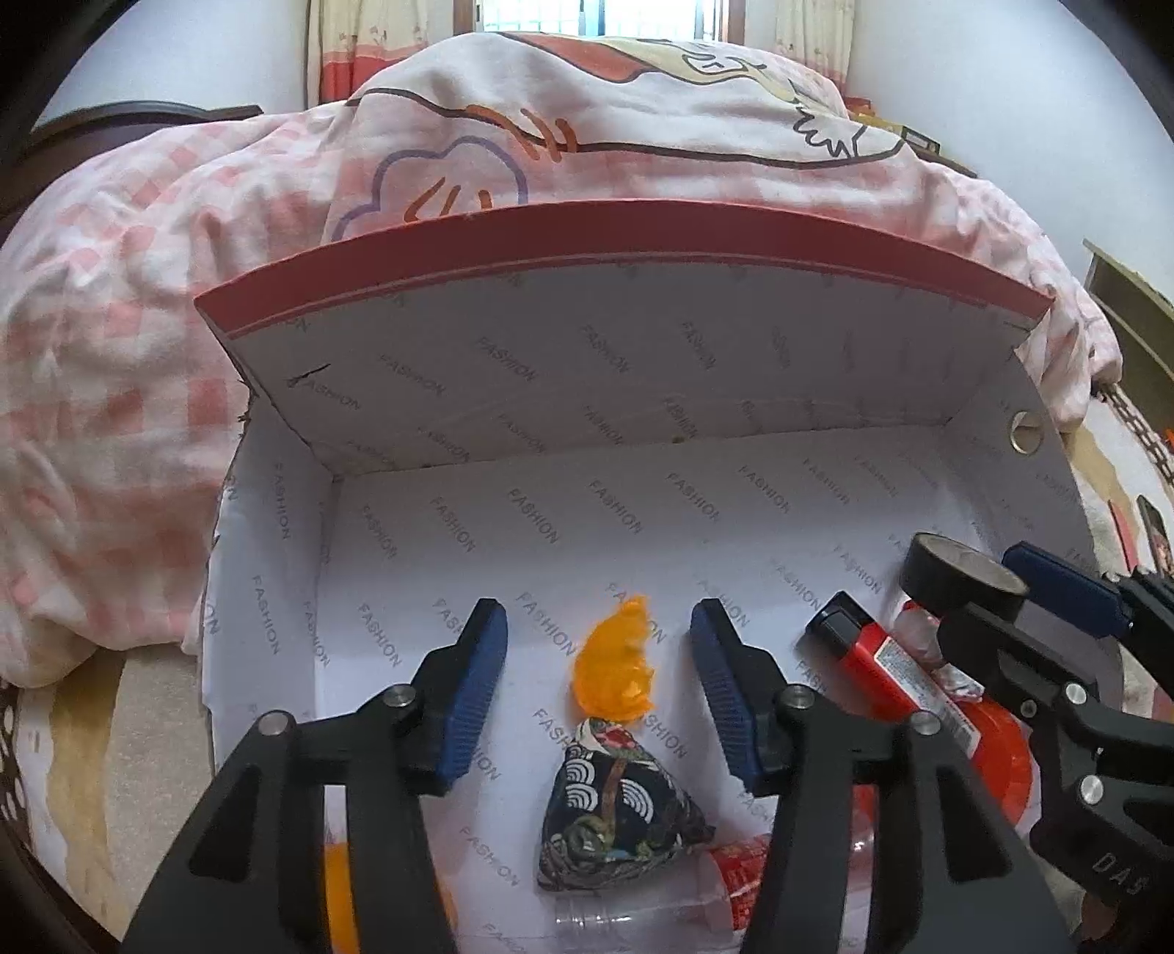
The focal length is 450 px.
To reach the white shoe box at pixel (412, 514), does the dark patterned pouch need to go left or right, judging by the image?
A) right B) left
B
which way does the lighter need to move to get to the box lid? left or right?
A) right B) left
B
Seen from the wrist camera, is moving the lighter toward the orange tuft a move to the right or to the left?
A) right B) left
B
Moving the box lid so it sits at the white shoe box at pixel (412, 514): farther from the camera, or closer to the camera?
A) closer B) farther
B
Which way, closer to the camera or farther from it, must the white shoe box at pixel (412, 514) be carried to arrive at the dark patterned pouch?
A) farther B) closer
B
